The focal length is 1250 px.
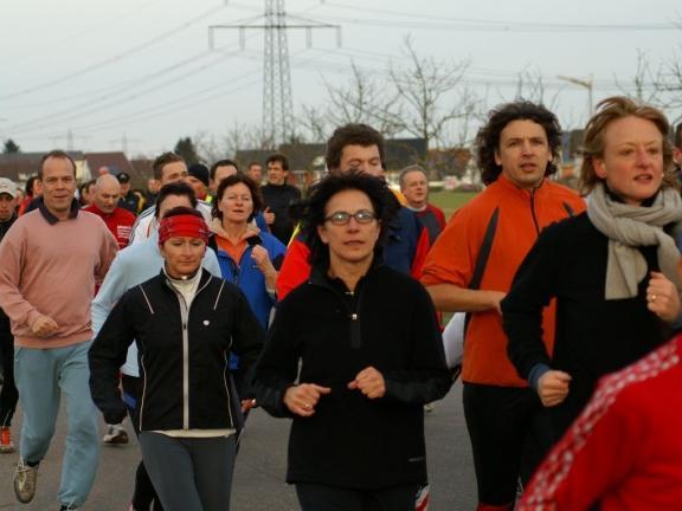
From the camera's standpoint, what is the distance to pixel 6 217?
33.6 feet

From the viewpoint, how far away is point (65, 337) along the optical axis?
783cm

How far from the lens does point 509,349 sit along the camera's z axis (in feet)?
14.3

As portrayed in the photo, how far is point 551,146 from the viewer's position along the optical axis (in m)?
5.74

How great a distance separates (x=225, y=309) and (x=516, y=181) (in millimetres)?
1470

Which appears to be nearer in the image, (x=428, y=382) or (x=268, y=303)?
(x=428, y=382)

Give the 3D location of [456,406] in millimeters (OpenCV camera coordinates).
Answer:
(1036, 1355, 11215)

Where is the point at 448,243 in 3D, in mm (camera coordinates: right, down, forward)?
(470, -55, 5479)

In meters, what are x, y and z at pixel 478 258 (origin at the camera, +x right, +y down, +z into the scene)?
(0.60, 0.01, 5.45)

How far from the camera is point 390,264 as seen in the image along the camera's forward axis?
592 cm

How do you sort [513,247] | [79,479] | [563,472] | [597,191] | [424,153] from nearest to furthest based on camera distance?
[563,472], [597,191], [513,247], [79,479], [424,153]

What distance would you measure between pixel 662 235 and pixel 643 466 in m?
1.84

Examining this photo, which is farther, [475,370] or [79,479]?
[79,479]

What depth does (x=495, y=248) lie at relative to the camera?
5418 mm

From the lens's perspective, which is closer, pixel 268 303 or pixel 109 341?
pixel 109 341

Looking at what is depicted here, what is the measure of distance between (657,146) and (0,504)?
17.5 feet

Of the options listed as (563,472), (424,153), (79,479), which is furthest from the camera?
(424,153)

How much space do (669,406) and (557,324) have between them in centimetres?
198

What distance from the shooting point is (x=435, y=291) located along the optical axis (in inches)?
215

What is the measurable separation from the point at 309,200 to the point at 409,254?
4.11 ft

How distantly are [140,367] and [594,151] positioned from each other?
248cm

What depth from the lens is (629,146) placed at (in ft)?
14.3

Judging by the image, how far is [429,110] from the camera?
27666mm
